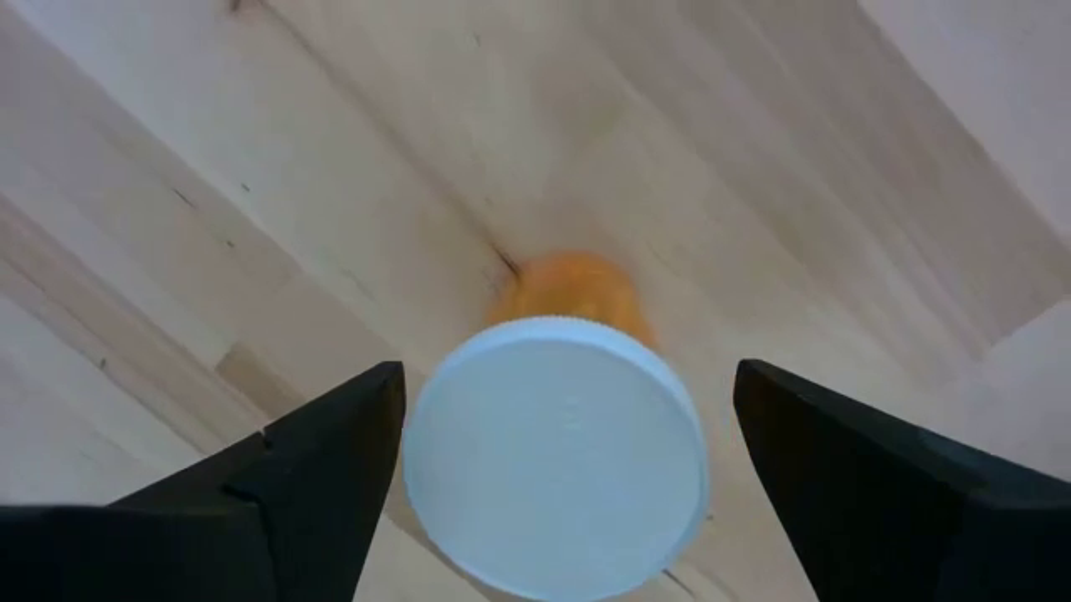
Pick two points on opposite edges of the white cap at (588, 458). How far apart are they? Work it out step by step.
True size: about 4.8 cm
Edges: (404, 458), (705, 458)
Size in the image = 705 - 404 = 301 px
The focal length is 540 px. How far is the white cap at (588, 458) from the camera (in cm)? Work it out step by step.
Depth = focal length * true size / size in the image = 540 * 4.8 / 301 = 8.6 cm
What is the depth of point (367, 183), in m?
0.138
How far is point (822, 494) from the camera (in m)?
0.082
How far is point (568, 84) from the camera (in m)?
0.125
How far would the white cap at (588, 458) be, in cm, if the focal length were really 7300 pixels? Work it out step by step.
Depth = focal length * true size / size in the image = 7300 * 4.8 / 301 = 116.4 cm
